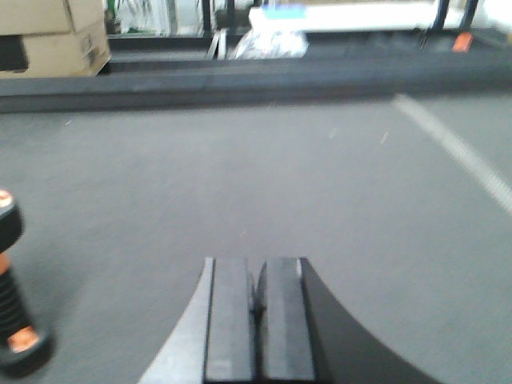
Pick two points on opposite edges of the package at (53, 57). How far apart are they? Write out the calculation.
Real span ≈ 8.6 cm
Opposite edges: (50, 34), (56, 76)
Span in pixels = √((56 − 50)² + (76 − 34)²) = 42 px
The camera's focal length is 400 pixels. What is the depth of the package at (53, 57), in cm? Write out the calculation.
Depth = focal length × real span / span in pixels = 400 × 8.6 / 42 = 81.9 cm
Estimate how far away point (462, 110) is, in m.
0.83
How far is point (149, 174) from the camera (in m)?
0.64
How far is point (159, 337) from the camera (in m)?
0.38
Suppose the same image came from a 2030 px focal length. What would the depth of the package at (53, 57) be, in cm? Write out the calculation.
Depth = focal length × real span / span in pixels = 2030 × 8.6 / 42 = 415.7 cm
